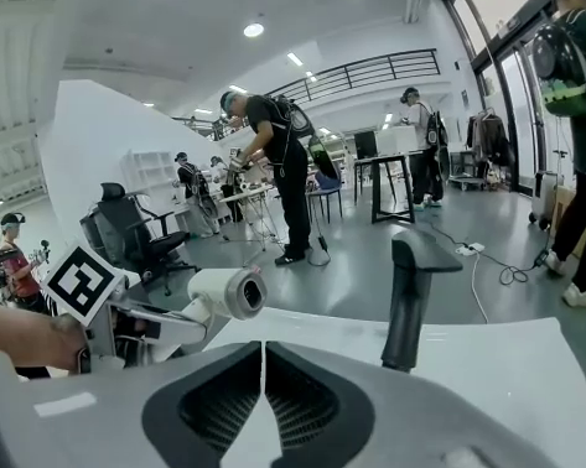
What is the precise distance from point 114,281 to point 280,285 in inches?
47.47

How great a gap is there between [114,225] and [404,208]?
10.973ft

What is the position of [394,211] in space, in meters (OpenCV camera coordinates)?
(1.371, -0.320, 2.431)

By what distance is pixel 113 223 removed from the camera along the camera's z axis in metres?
1.219

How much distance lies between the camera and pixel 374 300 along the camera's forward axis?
0.981 meters

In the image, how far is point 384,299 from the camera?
0.975 meters

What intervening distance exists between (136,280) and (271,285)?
877mm

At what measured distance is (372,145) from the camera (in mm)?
2756

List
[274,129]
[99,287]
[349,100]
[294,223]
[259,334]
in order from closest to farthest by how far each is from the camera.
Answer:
[99,287]
[259,334]
[274,129]
[294,223]
[349,100]

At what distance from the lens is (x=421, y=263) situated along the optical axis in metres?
0.111

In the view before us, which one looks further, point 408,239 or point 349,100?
point 349,100

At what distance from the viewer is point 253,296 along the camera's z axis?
0.258m

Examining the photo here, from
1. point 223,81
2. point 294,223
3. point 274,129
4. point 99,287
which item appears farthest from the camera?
point 223,81

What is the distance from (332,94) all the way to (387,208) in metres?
3.892

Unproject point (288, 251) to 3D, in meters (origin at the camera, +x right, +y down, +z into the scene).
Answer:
(-0.041, 0.152, 1.592)

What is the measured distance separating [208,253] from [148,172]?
2009 millimetres

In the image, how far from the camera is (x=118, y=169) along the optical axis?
223.9 centimetres

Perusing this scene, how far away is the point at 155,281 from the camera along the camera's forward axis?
165.6 centimetres

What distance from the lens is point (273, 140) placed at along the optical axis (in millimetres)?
1289

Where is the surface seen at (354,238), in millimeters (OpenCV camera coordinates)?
(605, 37, 1817)

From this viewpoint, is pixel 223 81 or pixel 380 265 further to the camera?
pixel 223 81

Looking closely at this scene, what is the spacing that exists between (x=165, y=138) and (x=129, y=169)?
1.183 m

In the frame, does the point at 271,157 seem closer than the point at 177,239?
Yes
